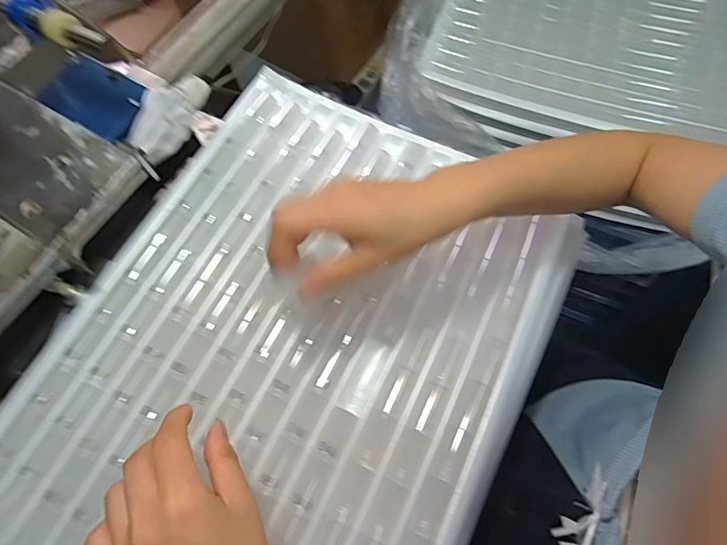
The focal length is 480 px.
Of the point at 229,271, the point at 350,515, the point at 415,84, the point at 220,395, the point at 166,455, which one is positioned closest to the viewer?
the point at 166,455

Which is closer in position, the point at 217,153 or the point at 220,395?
the point at 220,395

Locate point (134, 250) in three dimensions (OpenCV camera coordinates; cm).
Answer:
(-19.9, -2.0, 42.8)

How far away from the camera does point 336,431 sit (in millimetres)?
367

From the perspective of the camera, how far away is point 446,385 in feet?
1.242

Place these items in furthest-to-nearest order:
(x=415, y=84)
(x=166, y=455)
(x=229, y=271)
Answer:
(x=415, y=84) → (x=229, y=271) → (x=166, y=455)

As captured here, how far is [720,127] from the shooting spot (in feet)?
1.862

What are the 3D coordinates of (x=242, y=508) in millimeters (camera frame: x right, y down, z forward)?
(-64, 126, 270)

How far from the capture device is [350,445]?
364 millimetres

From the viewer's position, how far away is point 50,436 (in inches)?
14.71

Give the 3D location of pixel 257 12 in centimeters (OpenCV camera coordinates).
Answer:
(-12.1, -29.6, 53.8)

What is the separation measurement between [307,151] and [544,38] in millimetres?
396

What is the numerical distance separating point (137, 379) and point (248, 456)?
109 mm

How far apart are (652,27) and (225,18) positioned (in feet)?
1.838

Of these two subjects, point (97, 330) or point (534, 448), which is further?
point (534, 448)

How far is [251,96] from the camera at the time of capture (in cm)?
48.3

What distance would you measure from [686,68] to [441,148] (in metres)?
0.399

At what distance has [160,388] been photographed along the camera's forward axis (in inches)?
15.16

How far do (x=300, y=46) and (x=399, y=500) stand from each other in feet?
2.608

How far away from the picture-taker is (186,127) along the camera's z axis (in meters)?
0.445

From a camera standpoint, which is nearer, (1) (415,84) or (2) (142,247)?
(2) (142,247)

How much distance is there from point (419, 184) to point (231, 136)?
23.2 cm

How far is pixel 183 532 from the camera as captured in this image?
0.798 feet
